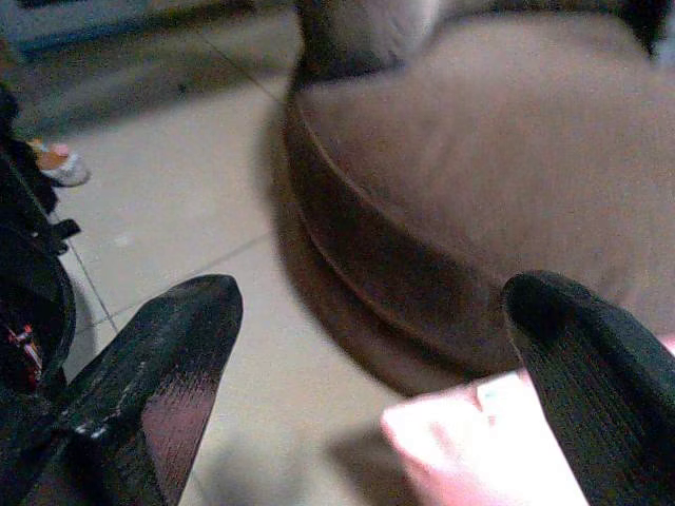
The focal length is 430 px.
which one is more distant point (457, 171) or point (157, 406) Answer: Point (457, 171).
Work out how far point (644, 236) is from the camera's viewpoint. Answer: Roughly 33.1 cm.
What's the depth of point (399, 300) in this frame? Answer: Roughly 46.0 cm.
Which is nearer to the camera, would you say: point (292, 283) or point (381, 277)? Answer: Point (381, 277).
What is the distance between the camera and point (479, 460)? Answer: Roughly 30.1 cm.
Give me the direct distance from point (457, 171) to point (157, 406). Answer: Roughly 35.6 cm.
